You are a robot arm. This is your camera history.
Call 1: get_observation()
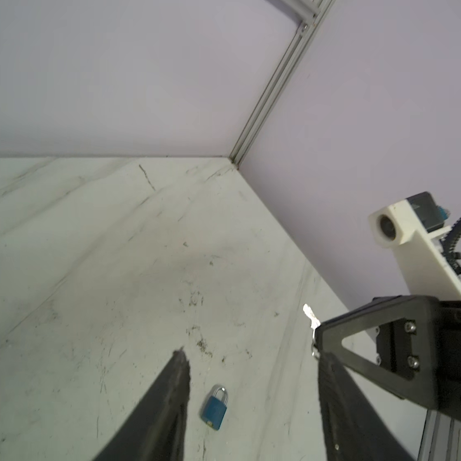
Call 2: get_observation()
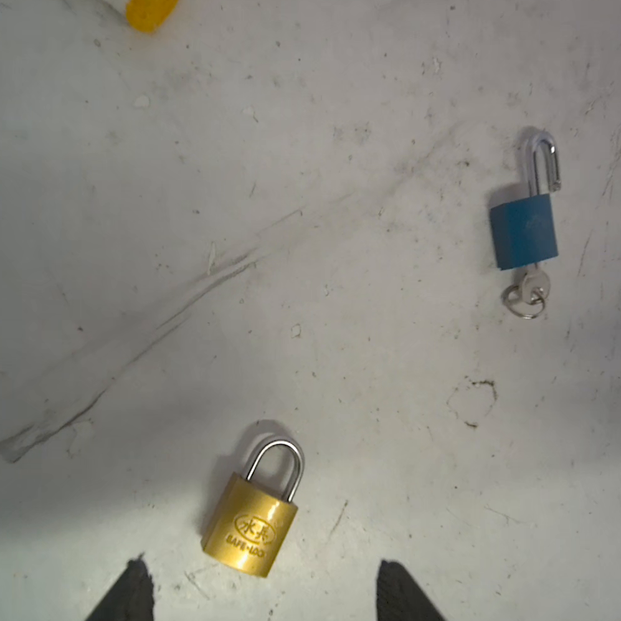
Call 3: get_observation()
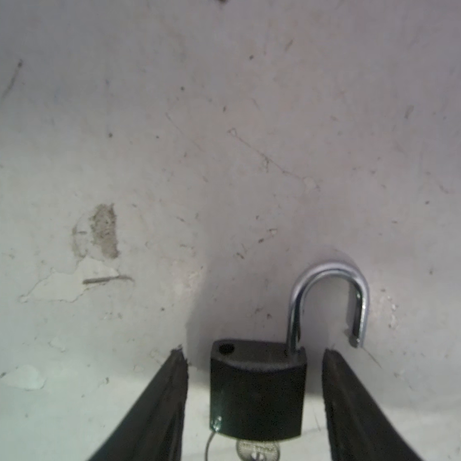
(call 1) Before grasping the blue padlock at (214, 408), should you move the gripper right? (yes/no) No
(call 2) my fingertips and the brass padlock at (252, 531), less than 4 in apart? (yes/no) Yes
